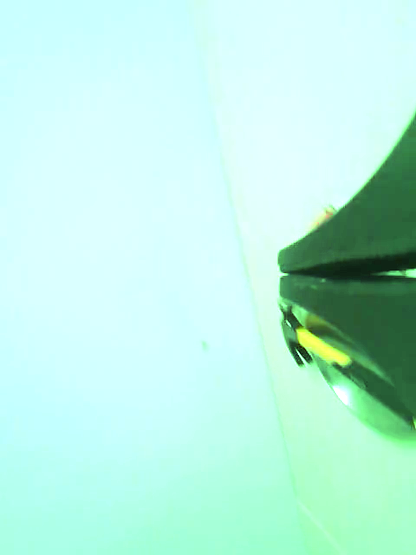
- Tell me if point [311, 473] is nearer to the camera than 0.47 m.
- No.
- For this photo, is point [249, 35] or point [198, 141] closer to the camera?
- Comparing point [249, 35] with point [198, 141], the nearer to the camera is point [249, 35].
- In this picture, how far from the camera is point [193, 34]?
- The z-distance from the camera to point [193, 34] is 0.657 m.
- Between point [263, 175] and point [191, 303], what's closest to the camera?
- From the camera's viewpoint, the closer of point [263, 175] and point [191, 303] is point [263, 175].
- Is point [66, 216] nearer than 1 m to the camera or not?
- Yes.
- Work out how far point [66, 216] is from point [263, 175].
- In the real scene, point [66, 216] and point [263, 175] are separated by 0.298 m, point to point.
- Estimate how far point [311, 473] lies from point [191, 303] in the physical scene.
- Measured in 3D, the distance from point [191, 303] to point [311, 473] is 0.400 m.
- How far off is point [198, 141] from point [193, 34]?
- The distance from point [193, 34] to point [198, 141] is 0.155 m.
